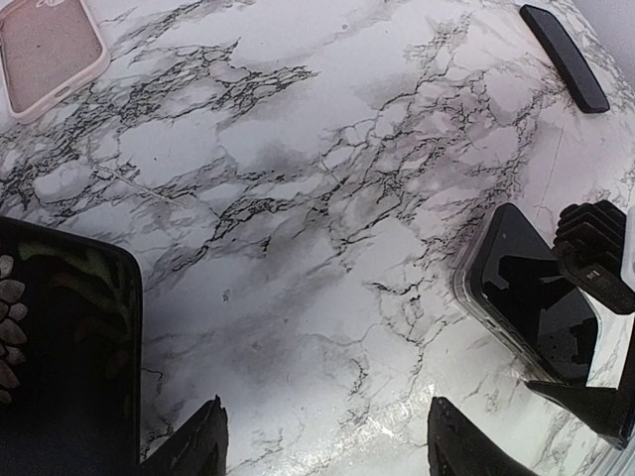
<question>What's the move from fingertips to the pink case near (54, 73), per gripper axis in m?</question>
<answer>Approximately 0.180 m left, 0.127 m up and 0.122 m forward.</answer>
<question>how far ahead along the gripper direction is the phone near (510, 285)
I need it in m.</question>
<answer>0.080 m along the approach axis.</answer>
<question>Camera view: the phone near (510, 285) left or right of the gripper?</question>
<answer>Looks like right.</answer>
